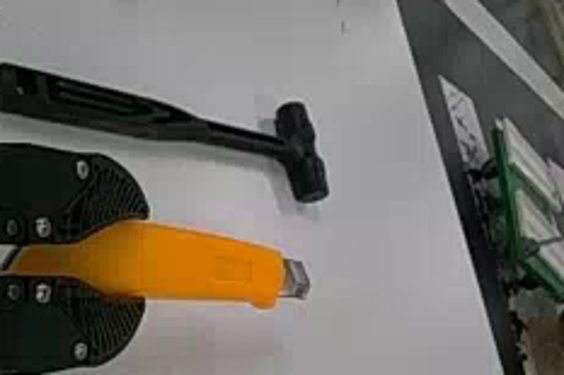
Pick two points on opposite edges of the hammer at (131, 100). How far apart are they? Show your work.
Physical size ≈ 19.3 cm
Edges: (6, 63), (319, 158)
Size in the image = √((319 - 6)² + (158 - 63)²) = 327 px
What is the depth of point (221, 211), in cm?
31.0
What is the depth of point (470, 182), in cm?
275.4
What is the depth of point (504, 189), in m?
2.54
